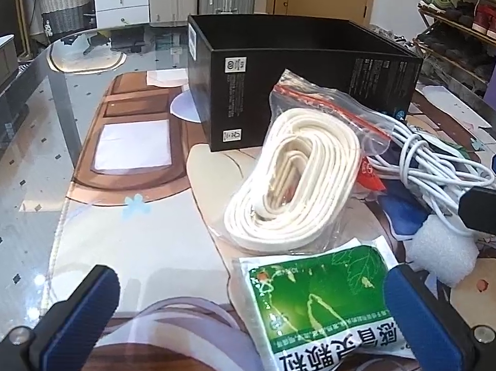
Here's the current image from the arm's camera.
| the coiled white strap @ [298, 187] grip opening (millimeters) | 48 |
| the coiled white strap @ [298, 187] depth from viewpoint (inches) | 6.2 |
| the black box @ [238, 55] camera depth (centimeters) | 18.1 |
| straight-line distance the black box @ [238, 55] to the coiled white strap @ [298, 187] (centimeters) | 8.8 |
